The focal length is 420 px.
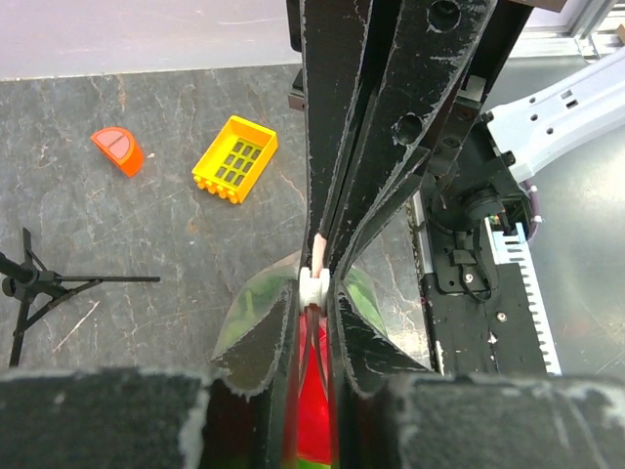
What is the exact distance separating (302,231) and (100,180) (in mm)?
274

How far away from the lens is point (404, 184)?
0.180m

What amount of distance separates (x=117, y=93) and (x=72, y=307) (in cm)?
31.3

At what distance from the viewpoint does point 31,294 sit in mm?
429

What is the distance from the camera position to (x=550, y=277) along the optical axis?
19.02 inches

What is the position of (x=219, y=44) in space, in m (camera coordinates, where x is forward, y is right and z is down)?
(0.630, -0.139, -0.283)

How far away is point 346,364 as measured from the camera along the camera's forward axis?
0.076 meters

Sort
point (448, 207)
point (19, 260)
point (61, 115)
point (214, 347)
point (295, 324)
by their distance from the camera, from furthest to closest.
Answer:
point (61, 115) → point (19, 260) → point (214, 347) → point (448, 207) → point (295, 324)

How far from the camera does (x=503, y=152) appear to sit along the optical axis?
0.374m

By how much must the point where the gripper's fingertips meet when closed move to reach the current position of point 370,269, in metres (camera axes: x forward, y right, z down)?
(0.346, 0.068, 0.022)

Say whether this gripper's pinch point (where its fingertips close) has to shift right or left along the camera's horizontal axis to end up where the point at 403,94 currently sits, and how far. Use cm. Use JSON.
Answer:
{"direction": "right", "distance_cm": 2.5}

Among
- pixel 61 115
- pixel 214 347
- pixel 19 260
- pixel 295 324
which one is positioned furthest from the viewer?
pixel 61 115

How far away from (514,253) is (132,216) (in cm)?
46.7

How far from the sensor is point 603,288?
475 mm

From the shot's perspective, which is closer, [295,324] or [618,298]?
[295,324]

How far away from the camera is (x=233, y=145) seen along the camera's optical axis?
561 mm

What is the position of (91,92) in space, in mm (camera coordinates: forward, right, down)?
(612, -319, -205)

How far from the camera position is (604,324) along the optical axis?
458 mm

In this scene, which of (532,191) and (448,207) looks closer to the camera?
(448,207)

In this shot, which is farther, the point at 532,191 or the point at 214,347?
the point at 532,191

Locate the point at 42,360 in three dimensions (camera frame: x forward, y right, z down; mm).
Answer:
(460, -294, 137)

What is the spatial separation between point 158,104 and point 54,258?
25.0 centimetres

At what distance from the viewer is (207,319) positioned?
0.475m

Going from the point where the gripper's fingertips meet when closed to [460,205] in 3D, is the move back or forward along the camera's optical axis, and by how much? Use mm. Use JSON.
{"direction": "forward", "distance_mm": 257}

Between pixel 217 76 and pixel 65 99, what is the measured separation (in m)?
0.218

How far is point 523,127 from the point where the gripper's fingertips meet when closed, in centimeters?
31.3

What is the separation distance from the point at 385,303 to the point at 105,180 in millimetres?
388
